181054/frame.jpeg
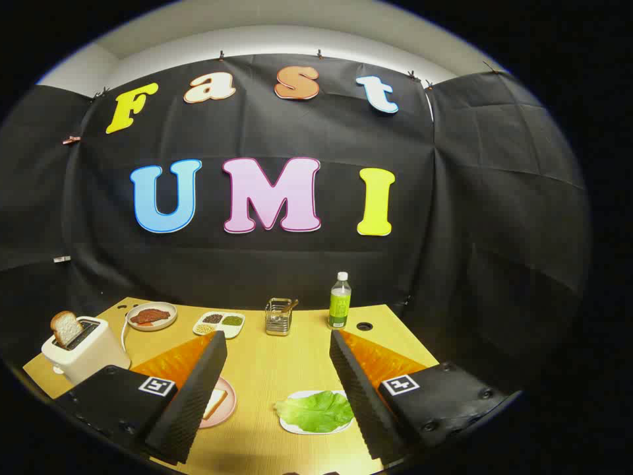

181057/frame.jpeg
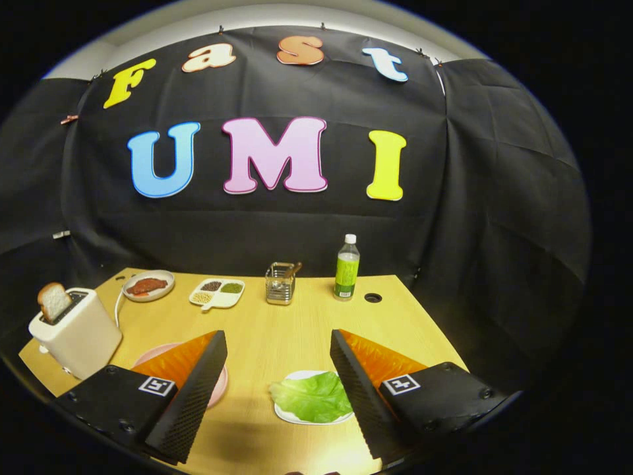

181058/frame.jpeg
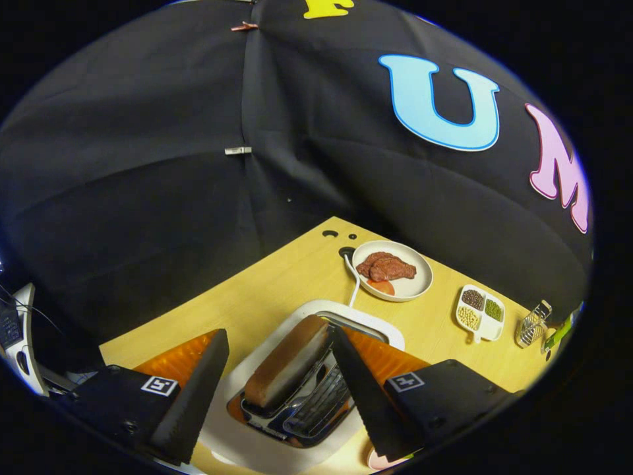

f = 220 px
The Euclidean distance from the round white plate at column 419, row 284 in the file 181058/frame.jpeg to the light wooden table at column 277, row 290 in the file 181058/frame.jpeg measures 33.0 centimetres.
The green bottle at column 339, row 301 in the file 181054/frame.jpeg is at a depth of 61.9 centimetres.
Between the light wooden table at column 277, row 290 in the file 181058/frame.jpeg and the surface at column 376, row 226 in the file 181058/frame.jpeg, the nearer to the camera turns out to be the light wooden table at column 277, row 290 in the file 181058/frame.jpeg.
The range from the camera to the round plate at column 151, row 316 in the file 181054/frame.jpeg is 56.5 centimetres.
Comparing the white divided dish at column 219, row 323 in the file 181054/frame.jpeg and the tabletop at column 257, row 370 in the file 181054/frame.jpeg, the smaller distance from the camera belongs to the tabletop.
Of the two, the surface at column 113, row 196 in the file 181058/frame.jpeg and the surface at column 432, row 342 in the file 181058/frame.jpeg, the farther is the surface at column 113, row 196 in the file 181058/frame.jpeg.
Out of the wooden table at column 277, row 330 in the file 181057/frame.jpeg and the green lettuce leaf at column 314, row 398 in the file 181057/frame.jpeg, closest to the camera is the green lettuce leaf.
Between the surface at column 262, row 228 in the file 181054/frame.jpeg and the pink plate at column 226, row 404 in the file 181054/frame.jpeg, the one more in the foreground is the pink plate at column 226, row 404 in the file 181054/frame.jpeg.
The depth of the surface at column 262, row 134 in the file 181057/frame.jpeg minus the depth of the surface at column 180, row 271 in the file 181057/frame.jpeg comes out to -11.6 centimetres.
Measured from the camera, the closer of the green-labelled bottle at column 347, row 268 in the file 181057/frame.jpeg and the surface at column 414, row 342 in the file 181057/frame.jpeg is the surface at column 414, row 342 in the file 181057/frame.jpeg.
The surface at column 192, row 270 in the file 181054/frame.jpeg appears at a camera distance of 76.6 centimetres.
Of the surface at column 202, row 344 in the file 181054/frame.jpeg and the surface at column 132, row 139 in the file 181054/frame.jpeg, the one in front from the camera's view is the surface at column 202, row 344 in the file 181054/frame.jpeg.
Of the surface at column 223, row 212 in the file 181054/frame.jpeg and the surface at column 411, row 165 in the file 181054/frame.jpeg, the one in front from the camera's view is the surface at column 223, row 212 in the file 181054/frame.jpeg.
